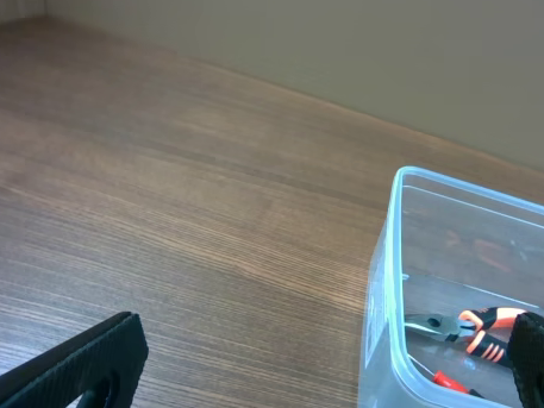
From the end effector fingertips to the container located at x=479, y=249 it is 10.8 inches.
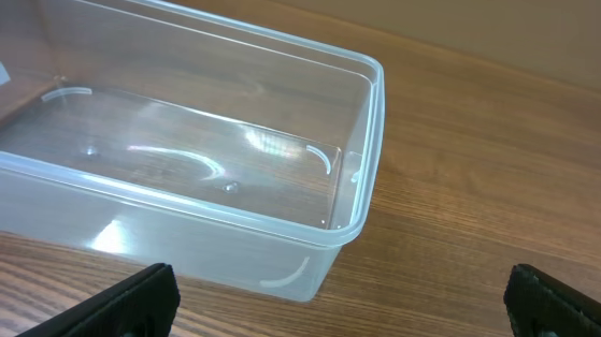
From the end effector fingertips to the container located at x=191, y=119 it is 11.4 inches.
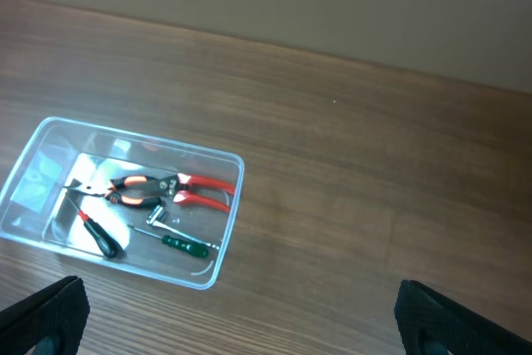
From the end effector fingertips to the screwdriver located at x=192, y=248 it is 15.7 inches.
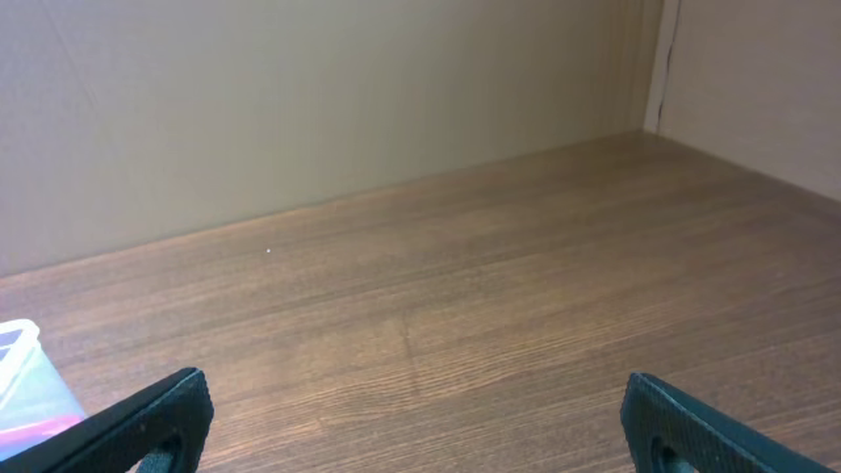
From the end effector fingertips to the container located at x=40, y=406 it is 12.6 inches.
